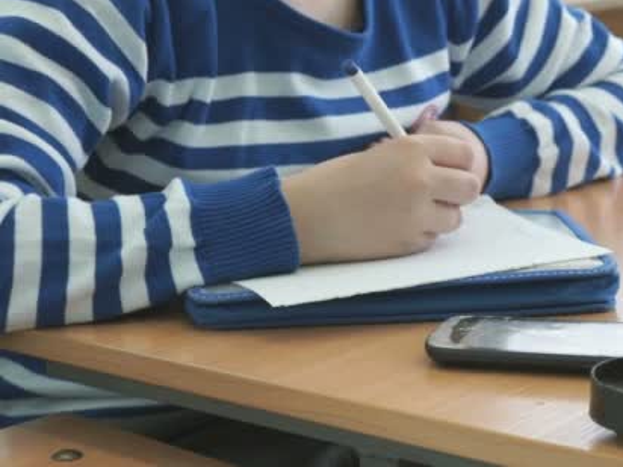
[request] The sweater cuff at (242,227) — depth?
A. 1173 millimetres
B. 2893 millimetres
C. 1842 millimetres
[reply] A
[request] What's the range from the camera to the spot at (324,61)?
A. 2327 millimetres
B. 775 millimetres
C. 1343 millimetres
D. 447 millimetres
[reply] C
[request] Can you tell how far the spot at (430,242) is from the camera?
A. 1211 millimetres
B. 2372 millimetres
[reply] A
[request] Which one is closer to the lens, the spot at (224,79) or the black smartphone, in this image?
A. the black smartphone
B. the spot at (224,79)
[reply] A
